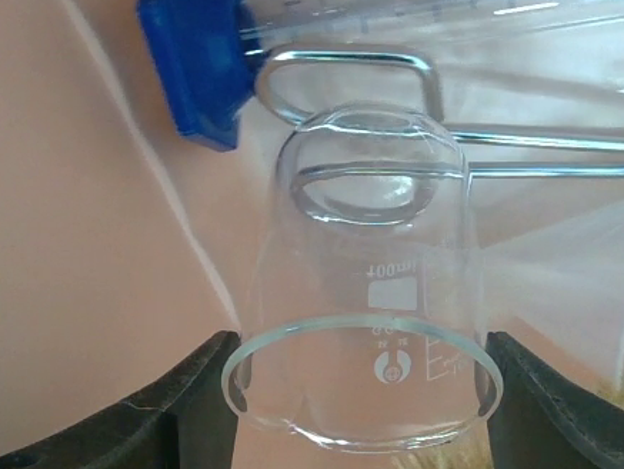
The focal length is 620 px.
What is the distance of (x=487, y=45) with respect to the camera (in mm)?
175

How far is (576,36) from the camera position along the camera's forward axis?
0.170 m

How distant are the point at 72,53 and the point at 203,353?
0.077m

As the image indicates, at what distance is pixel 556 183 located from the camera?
0.192 meters

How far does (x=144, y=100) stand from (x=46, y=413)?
8.2 centimetres

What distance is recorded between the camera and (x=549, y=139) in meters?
0.185

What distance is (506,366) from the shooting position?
11.5 centimetres

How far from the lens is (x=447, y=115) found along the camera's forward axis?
7.36 inches

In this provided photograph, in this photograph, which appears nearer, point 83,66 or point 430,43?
point 83,66

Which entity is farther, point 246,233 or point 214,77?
point 246,233

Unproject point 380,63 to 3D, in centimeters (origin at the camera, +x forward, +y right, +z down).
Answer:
(18.2, 2.0, -4.9)

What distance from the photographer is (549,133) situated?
0.184m

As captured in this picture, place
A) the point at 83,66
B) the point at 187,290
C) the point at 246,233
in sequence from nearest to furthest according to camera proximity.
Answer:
1. the point at 83,66
2. the point at 187,290
3. the point at 246,233

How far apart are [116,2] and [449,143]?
0.321 feet

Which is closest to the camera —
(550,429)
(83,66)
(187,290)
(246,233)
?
(550,429)

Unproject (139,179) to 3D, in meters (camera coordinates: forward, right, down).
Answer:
(0.166, -0.044, -0.014)

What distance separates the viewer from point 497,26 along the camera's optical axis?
172 millimetres

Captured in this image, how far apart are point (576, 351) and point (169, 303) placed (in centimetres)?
14.6

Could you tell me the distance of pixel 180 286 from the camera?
0.571 feet

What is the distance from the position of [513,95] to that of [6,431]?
6.02 inches

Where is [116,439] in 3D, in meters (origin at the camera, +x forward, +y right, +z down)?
(0.083, -0.026, 0.027)

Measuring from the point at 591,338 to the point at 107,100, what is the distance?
0.584 ft

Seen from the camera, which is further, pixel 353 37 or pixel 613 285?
pixel 613 285
